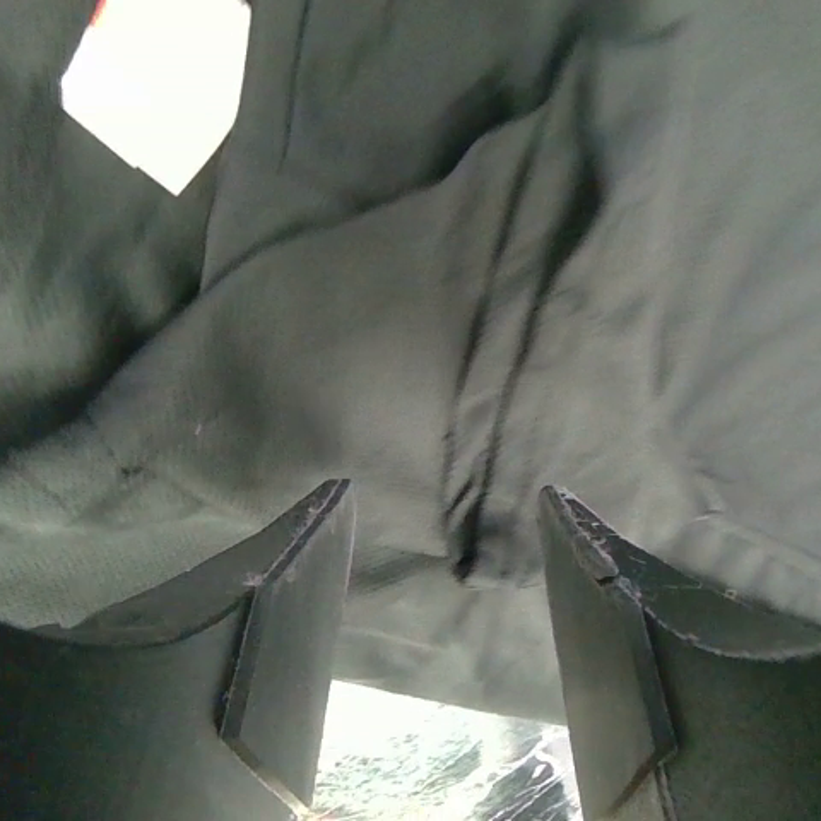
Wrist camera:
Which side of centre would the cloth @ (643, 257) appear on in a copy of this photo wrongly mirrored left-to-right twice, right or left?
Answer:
right
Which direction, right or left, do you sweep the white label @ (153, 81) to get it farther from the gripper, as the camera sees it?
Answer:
left
